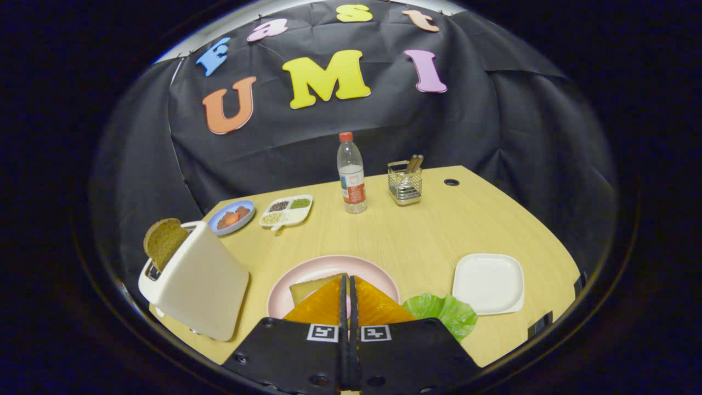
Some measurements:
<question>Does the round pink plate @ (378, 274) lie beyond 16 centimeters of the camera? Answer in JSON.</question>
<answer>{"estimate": true}</answer>
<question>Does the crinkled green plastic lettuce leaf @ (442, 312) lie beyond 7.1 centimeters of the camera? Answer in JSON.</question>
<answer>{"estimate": true}</answer>
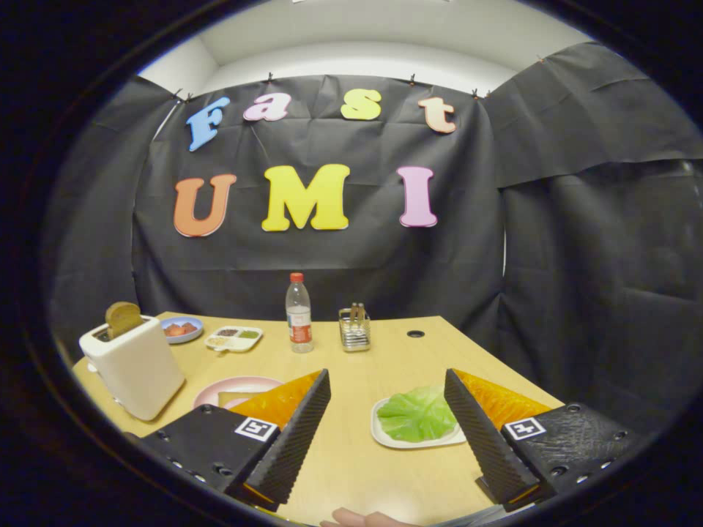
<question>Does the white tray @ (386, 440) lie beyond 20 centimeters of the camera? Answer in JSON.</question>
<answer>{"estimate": true}</answer>
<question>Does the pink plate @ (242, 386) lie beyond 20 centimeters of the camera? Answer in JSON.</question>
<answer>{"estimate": true}</answer>
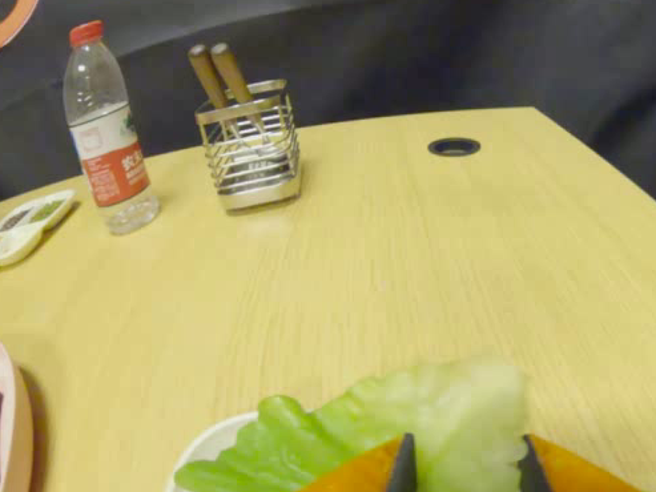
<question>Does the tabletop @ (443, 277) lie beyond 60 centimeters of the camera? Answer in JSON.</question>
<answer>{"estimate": false}</answer>
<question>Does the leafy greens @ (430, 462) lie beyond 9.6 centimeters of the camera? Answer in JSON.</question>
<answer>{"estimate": true}</answer>
